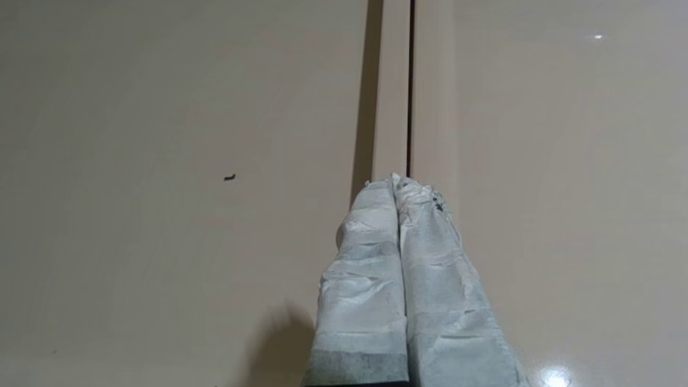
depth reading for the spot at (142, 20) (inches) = 13.4
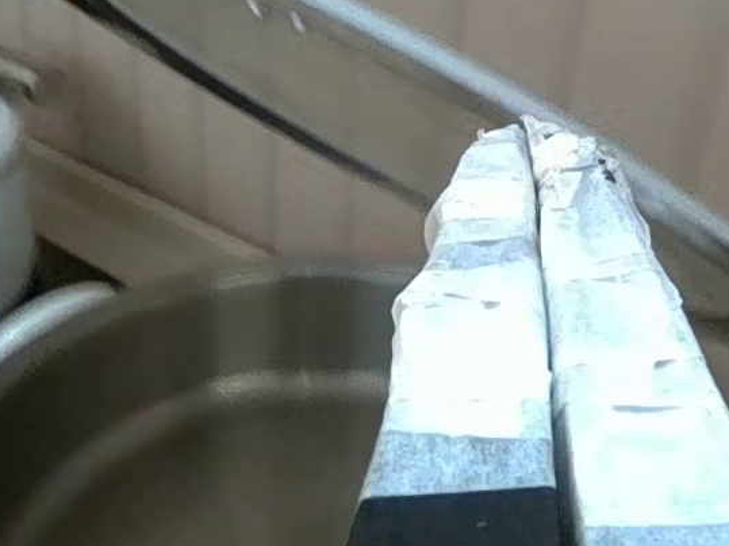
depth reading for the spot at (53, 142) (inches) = 32.2
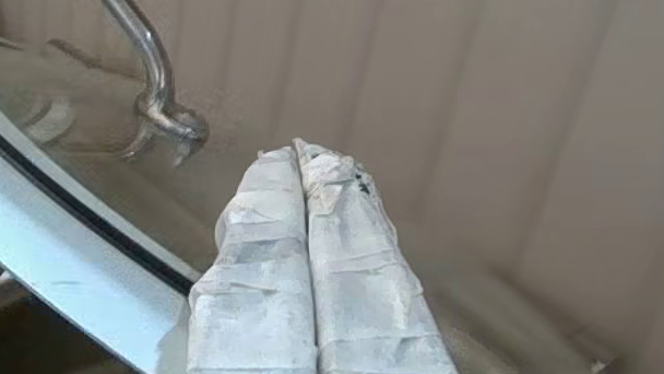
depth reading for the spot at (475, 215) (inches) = 17.8
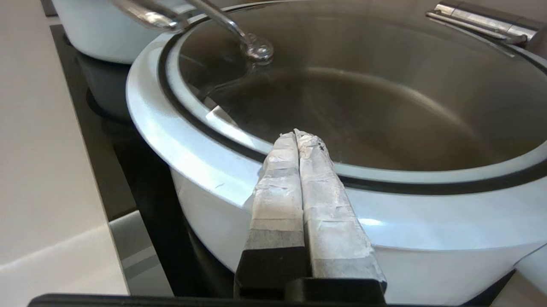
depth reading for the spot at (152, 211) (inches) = 9.0
